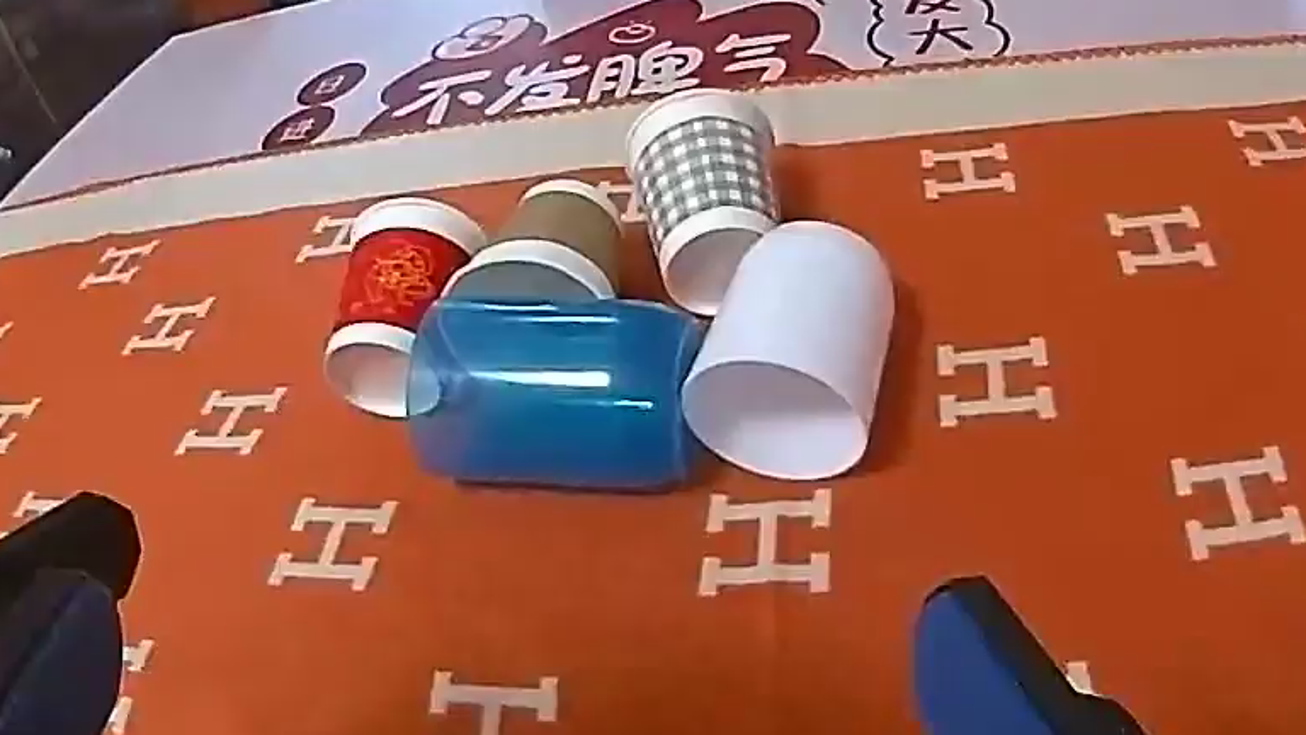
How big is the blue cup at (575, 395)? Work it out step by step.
Real span ≈ 10.4 cm
Edges: (408, 392), (679, 397)
Span in the image = sqrt((679 - 408)^2 + (397 - 392)^2) = 271 px
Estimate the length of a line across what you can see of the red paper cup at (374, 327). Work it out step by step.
Real span ≈ 9.9 cm
Edges: (342, 396), (435, 201)
Span in the image = sqrt((435 - 342)^2 + (396 - 201)^2) = 216 px
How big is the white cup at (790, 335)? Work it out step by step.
Real span ≈ 10.1 cm
Edges: (764, 474), (813, 222)
Span in the image = sqrt((813 - 764)^2 + (474 - 222)^2) = 257 px
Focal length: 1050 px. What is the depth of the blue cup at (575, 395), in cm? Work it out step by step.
Distance from the camera = focal length * real span / span in the image = 1050 * 10.4 / 271 = 40.3 cm
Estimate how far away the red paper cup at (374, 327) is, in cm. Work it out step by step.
Distance from the camera = focal length * real span / span in the image = 1050 * 9.9 / 216 = 48.1 cm
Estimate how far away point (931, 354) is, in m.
0.407
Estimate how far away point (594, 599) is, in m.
0.366
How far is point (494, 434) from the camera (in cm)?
39.8
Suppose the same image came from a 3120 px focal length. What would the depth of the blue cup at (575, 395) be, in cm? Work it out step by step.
Distance from the camera = focal length * real span / span in the image = 3120 * 10.4 / 271 = 119.7 cm
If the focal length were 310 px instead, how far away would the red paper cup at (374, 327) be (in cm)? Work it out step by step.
Distance from the camera = focal length * real span / span in the image = 310 * 9.9 / 216 = 14.2 cm
